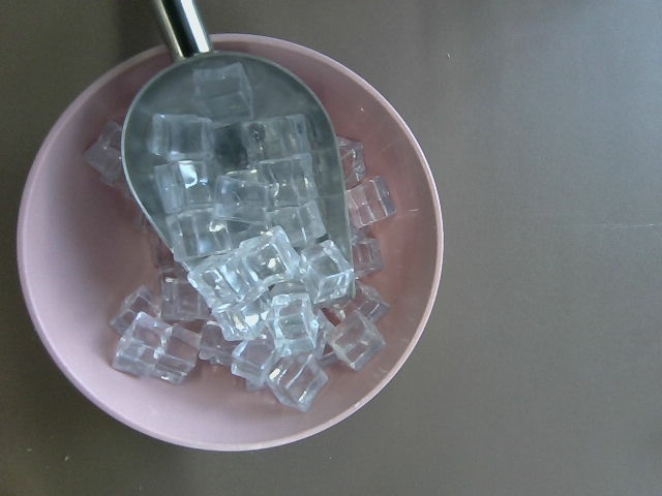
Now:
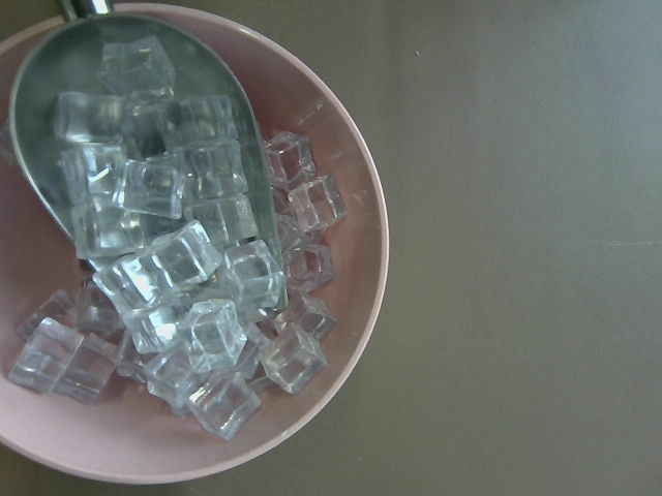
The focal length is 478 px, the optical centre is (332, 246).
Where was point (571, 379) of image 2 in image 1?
[580, 347]
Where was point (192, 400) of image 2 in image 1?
[271, 378]
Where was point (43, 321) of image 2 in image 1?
[139, 315]
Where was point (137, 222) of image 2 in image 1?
[222, 227]
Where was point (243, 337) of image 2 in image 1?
[316, 324]
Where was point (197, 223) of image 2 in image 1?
[280, 229]
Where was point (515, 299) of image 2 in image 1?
[533, 278]
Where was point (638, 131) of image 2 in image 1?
[644, 124]
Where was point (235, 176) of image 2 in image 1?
[307, 184]
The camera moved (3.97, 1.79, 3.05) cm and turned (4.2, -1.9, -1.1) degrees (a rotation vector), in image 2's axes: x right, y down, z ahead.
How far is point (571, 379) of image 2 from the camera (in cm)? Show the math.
Same point in image 1: (580, 347)
Lens distortion: small
With the camera's turn undone = (580, 347) rotated by (-4.2, 1.9, 1.1) degrees = (603, 392)
Shift in x = 603 - 571 = 32 px
Pixels from centre = 603 - 332 = 271 px
Depth = (focal length × move right - pixels from centre × move ahead) / shift = (478 × 3.97 - 271 × 3.05) / 32 = (1897.66 - 826.55) / 32 = 1071.11 / 32 = 33.5 cm
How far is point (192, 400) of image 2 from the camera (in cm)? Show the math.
Same point in image 1: (271, 378)
Lens distortion: small
With the camera's turn undone = (271, 378) rotated by (-4.2, 1.9, 1.1) degrees = (283, 415)
Shift in x = 283 - 192 = 91 px
Pixels from centre = 283 - 332 = -49 px
Depth = (focal length × move right - pixels from centre × move ahead) / shift = (478 × 3.97 - (-49) × 3.05) / 91 = (1897.66 - (-149.45)) / 91 = 2047.11 / 91 = 22.5 cm
